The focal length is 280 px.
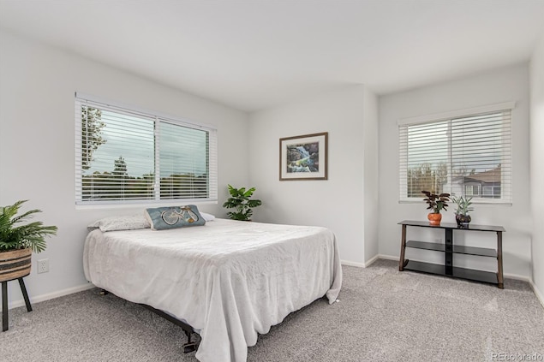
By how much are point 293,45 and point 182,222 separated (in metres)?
2.15

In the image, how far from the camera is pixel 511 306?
245 centimetres

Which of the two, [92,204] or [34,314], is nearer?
[34,314]

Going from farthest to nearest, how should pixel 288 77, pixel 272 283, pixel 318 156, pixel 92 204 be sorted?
pixel 318 156 > pixel 288 77 > pixel 92 204 > pixel 272 283

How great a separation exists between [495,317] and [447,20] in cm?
246

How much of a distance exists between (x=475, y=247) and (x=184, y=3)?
4015 millimetres

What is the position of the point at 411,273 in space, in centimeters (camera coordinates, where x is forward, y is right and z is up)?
(343, 171, -113)

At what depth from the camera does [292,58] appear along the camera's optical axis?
2.99 metres

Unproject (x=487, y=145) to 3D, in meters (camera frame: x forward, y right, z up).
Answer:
(3.44, 2.66, 0.44)

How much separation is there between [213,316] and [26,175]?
7.46 feet

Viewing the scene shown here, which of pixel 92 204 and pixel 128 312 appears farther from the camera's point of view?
pixel 92 204

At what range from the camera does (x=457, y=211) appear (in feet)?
11.0

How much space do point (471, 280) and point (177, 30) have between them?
12.8 feet

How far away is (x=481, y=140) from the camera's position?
3478mm

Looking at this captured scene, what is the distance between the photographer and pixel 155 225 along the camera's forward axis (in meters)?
2.82

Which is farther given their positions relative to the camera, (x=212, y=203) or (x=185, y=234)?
(x=212, y=203)

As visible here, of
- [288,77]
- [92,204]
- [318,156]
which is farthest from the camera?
[318,156]

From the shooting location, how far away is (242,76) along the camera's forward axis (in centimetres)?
344

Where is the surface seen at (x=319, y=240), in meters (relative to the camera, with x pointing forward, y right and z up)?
(2.54, 0.43, -0.54)

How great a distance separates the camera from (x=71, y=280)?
2.77m

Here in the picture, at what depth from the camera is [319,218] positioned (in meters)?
4.12

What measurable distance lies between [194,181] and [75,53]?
2.00 m

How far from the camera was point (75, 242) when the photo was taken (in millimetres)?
2802
